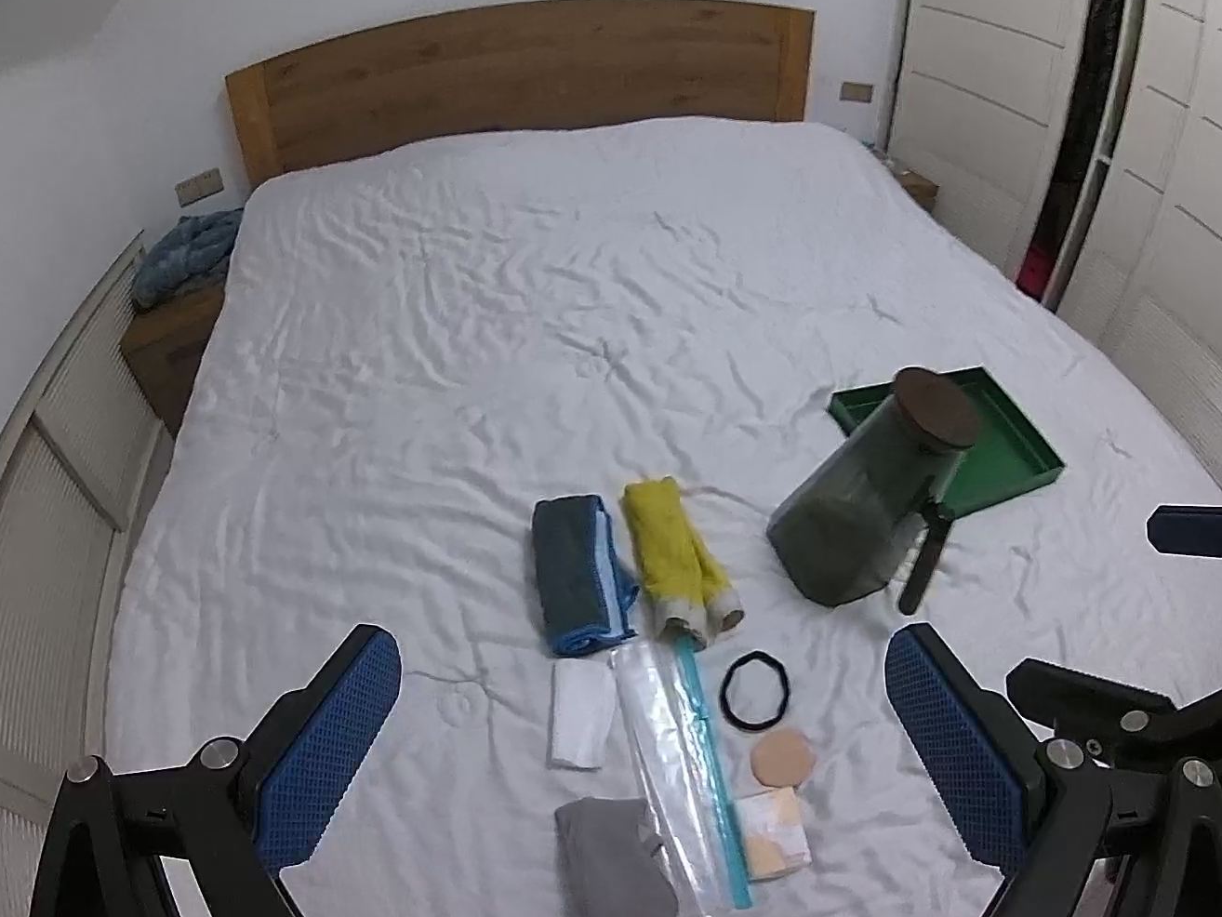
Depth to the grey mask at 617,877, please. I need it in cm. I'd estimate 33.9 cm.
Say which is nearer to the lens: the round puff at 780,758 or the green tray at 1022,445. That would be the round puff.
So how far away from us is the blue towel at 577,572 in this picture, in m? 0.505 m.
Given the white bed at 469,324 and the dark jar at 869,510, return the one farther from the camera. My answer is the white bed.
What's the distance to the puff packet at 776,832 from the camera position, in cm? Estimated at 37.8 cm.
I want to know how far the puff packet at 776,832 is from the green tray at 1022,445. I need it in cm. The distance is about 63.3 cm.
